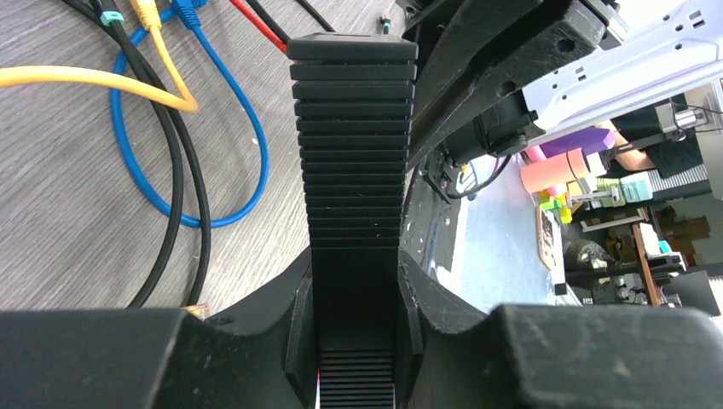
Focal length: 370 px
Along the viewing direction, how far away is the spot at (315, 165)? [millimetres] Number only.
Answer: 88
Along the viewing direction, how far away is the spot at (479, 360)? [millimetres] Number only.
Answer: 44
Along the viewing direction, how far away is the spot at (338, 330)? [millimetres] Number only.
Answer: 107
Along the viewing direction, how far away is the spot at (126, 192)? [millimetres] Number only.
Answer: 232
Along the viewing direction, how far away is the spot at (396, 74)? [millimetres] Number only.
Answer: 79
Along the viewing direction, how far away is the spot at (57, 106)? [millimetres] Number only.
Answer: 216
